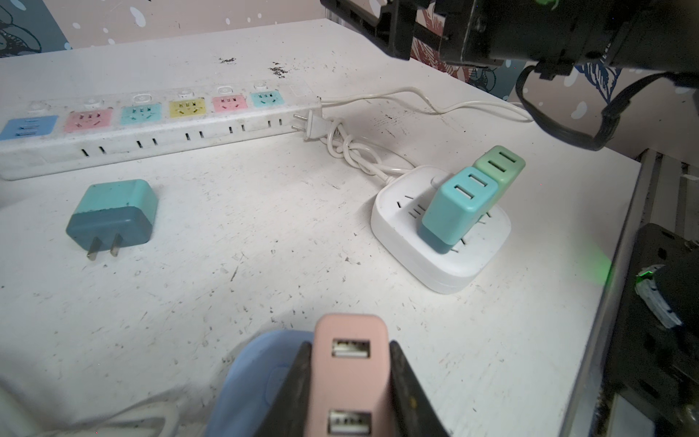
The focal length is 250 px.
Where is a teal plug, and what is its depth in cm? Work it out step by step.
Position in the image: (458, 211)
Edges: (437, 190), (474, 224)
Apparent size = √((474 - 437)² + (224 - 190)²) = 50 px
True size ≈ 3.0 cm
Depth = focal length × true size / apparent size = 250 × 3.0 / 50 = 15.0 cm
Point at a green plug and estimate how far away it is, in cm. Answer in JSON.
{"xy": [499, 166], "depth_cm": 17.2}
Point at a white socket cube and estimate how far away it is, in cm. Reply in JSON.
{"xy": [469, 257], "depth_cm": 17.8}
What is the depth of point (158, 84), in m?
0.350
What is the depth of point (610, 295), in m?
0.206
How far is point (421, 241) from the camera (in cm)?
18.3
